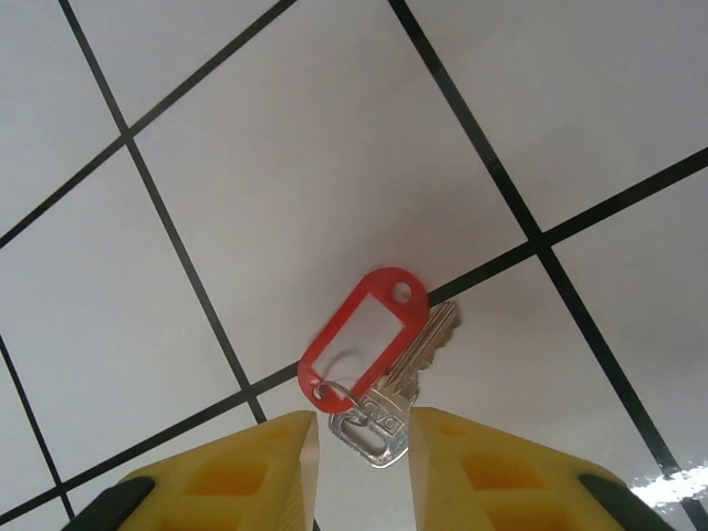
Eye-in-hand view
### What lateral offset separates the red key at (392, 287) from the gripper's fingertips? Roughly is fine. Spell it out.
Right: one centimetre.

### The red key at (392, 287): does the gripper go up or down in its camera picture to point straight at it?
Up.

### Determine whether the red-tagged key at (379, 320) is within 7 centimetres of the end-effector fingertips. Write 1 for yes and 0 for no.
1

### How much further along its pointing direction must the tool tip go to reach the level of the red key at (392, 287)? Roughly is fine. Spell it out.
Four centimetres.

